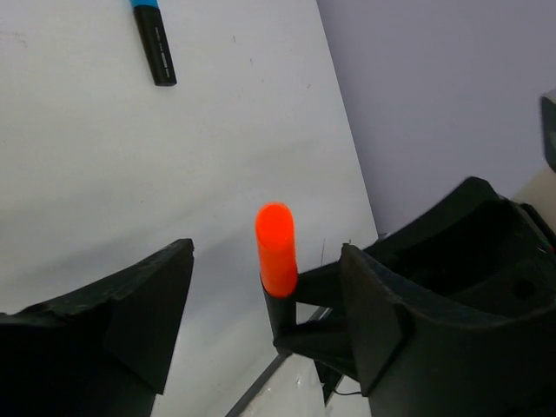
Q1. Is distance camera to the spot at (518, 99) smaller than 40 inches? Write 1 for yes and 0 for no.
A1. 1

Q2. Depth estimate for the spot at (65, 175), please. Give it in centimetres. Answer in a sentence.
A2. In camera coordinates, the spot at (65, 175) has a depth of 26.2 centimetres.

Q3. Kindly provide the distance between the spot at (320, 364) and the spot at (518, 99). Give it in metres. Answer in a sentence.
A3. The actual distance between the spot at (320, 364) and the spot at (518, 99) is close to 0.538 metres.

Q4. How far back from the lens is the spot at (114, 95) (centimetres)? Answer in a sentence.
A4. The spot at (114, 95) lies at roughly 30.3 centimetres from the camera.

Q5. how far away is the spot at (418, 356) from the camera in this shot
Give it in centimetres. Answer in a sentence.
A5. The range from the camera to the spot at (418, 356) is 6.3 centimetres.

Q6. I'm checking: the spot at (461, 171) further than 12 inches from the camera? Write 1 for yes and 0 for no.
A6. 1

